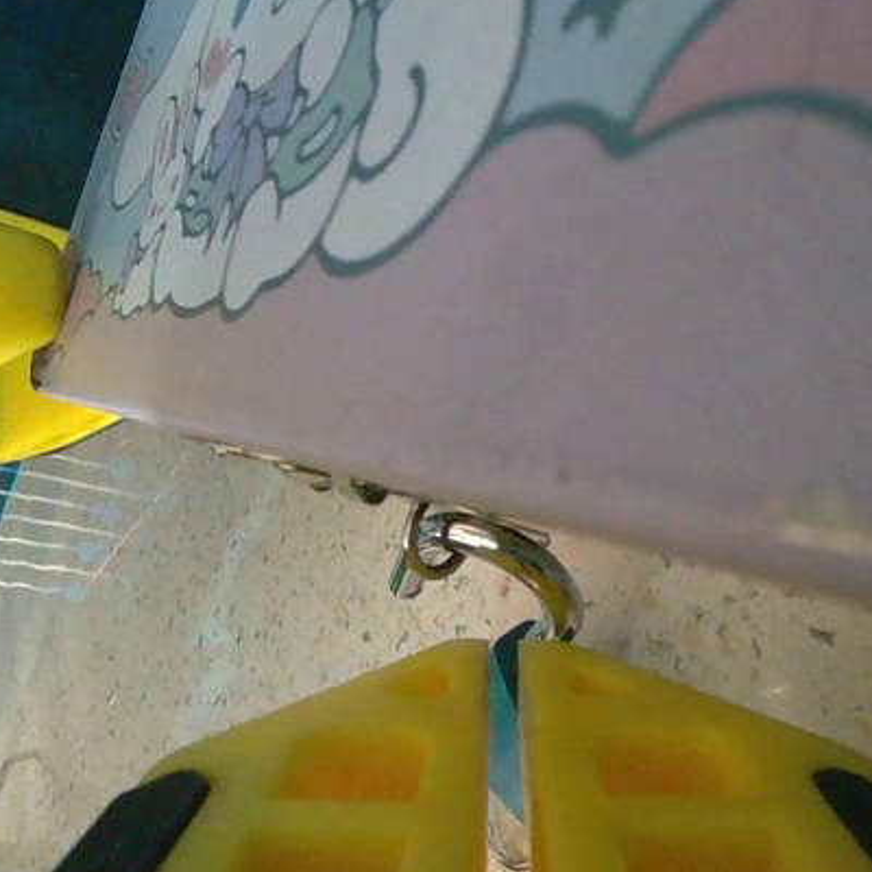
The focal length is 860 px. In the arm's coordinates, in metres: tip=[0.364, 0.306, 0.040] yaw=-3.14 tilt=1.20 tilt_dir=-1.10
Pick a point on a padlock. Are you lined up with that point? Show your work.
Padlock: pixel (533, 563)
Where the gripper would land if lowered straight down: (683, 707)
Gap right in the image: about -0.006 m
Gap up in the image: about 0.016 m
Image right, in the arm's axes = (cos(yaw), sin(yaw)) = (cos(-3.14), sin(-3.14)) = (-1.000, -0.002)
Image up, in the arm's axes = (-sin(yaw), cos(yaw)) = (0.002, -1.000)
Move = gap right * image right + gap up * image up = -0.006 * (-1.000, -0.002) + 0.016 * (0.002, -1.000) = (0.006, -0.016) m
Goal = tip + move = (0.364, 0.306) + (0.006, -0.016) = (0.370, 0.290) m
Distance to move = sqrt(0.006^2 + (-0.016)^2) = 0.017 m
Lined up (within 0.02 m)? 0.017 < 0.02, so yes
